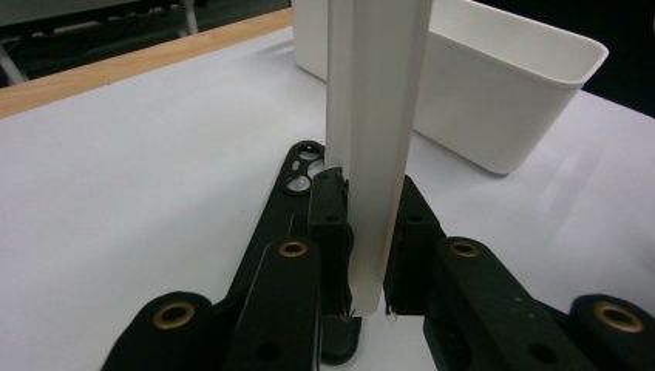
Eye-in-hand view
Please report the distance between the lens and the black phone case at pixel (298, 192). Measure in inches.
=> 9.6 inches
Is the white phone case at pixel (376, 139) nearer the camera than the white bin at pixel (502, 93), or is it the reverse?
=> the white phone case
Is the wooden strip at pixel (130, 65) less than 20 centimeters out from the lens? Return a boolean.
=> false
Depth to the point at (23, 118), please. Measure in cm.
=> 29.7 centimeters
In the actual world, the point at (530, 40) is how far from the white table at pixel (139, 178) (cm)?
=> 34.9 centimeters
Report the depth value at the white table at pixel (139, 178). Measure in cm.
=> 25.7 centimeters
